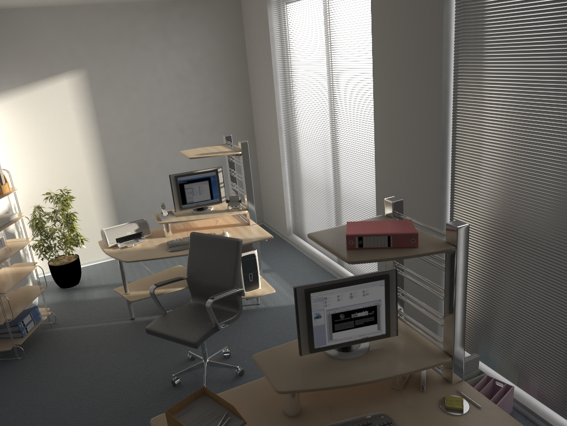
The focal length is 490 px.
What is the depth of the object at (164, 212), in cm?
478.2
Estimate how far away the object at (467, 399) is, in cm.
232.7
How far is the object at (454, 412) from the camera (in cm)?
229.1
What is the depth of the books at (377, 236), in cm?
234.5
